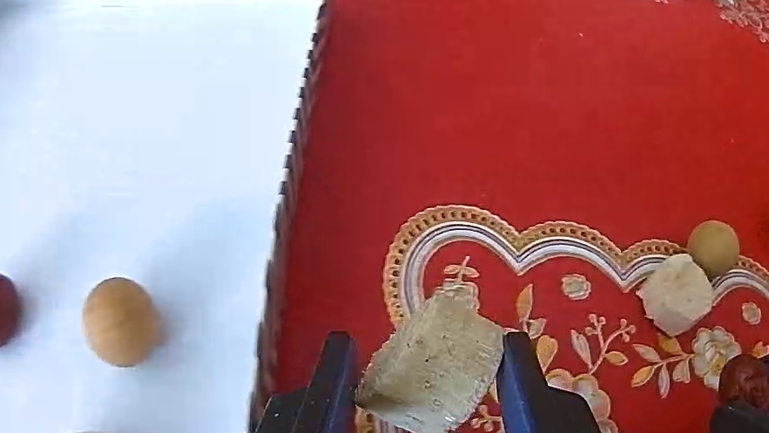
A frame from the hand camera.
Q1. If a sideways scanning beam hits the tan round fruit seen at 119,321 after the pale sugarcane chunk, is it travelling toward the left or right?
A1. left

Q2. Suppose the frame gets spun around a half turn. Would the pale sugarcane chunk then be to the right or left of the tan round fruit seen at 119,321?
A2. left

